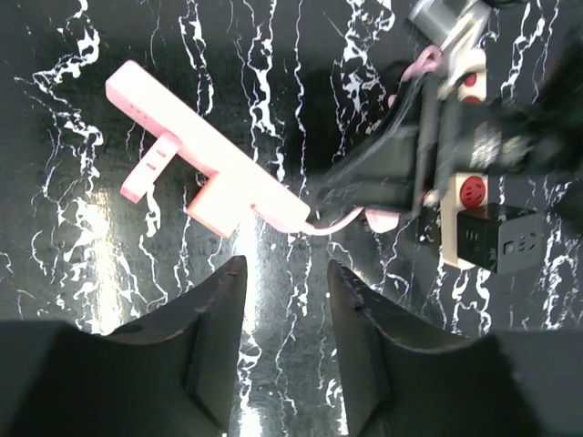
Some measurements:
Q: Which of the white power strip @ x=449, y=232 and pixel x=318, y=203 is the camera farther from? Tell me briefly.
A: the white power strip @ x=449, y=232
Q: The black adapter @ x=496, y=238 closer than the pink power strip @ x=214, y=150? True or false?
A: false
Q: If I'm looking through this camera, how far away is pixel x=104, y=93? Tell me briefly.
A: The depth is 30 cm.
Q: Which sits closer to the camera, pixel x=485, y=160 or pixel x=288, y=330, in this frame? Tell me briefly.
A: Closer: pixel x=485, y=160
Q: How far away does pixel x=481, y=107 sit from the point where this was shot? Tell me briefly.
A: The depth is 26 cm.
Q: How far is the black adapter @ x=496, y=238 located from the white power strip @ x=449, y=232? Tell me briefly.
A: It comes to 8 cm.
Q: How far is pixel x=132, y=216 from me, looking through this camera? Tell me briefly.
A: It's about 33 cm away.
